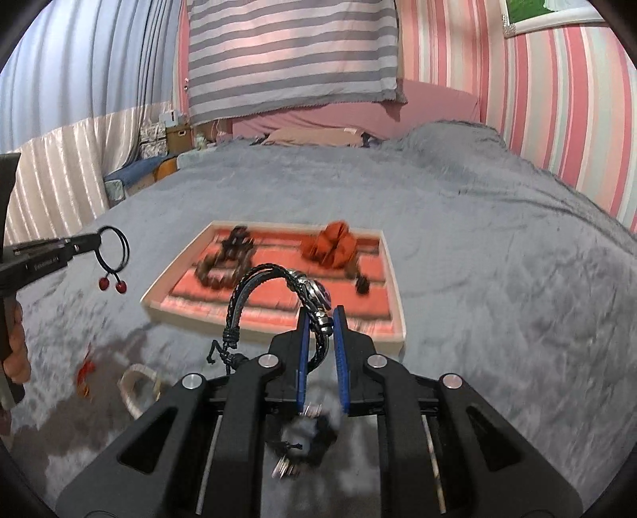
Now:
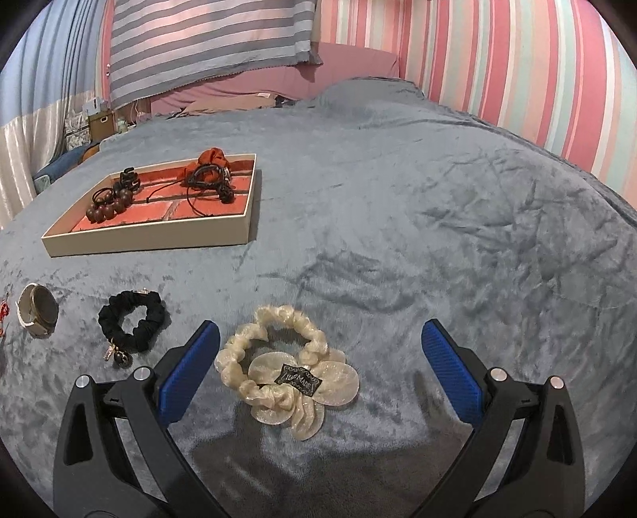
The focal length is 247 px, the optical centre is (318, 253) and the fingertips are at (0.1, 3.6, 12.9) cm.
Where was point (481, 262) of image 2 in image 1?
[566, 376]
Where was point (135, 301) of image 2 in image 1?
[298, 416]
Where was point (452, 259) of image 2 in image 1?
[548, 374]
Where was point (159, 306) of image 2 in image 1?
[330, 427]
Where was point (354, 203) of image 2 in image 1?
[481, 310]
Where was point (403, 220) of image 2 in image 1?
[517, 333]
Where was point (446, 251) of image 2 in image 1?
[545, 366]
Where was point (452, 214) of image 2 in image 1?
[553, 326]
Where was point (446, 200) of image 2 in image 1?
[550, 310]
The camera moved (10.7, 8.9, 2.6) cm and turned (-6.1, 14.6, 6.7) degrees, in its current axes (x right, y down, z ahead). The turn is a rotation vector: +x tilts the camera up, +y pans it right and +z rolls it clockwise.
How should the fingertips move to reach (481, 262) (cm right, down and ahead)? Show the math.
In image 1: (566, 376)
Lens distortion: too large to triangulate
Depth by eye ≈ 21.8 cm
Right of the camera ≈ 17.2 cm
Down from the camera ≈ 0.9 cm
From the fingertips = (right, down, depth) − fingertips = (17.2, 0.9, 21.8) − (0.1, 3.6, 12.9) = (17.1, -2.7, 8.9) cm
Between the fingers? no
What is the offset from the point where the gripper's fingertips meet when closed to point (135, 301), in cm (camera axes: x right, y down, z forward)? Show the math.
In image 1: (298, 416)
Lens distortion: too large to triangulate
Depth by eye ≈ 16.8 cm
Right of the camera ≈ -15.9 cm
Down from the camera ≈ 4.2 cm
From the fingertips = (right, down, depth) − fingertips = (-15.9, 4.2, 16.8) − (0.1, 3.6, 12.9) = (-16.0, 0.6, 3.9) cm
Between the fingers? no
